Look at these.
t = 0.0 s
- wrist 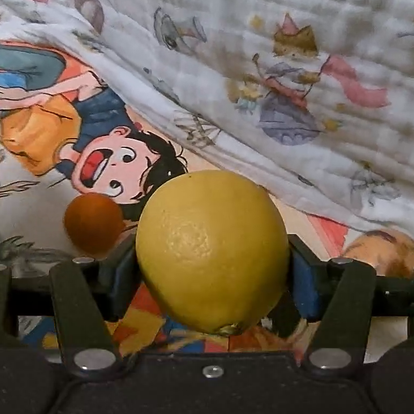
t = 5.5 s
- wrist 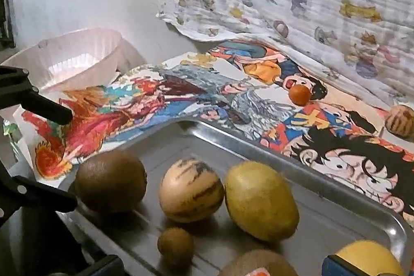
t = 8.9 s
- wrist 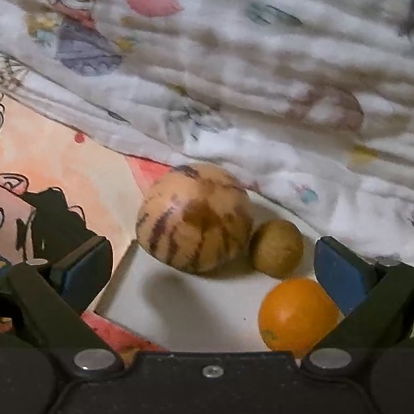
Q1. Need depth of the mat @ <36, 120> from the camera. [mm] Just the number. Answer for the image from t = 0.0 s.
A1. 289

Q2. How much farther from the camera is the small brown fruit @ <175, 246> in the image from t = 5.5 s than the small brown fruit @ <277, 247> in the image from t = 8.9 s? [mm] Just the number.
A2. 37

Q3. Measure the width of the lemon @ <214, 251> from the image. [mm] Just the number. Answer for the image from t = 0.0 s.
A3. 47

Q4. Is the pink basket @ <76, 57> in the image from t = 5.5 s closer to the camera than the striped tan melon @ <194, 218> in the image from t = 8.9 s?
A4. No

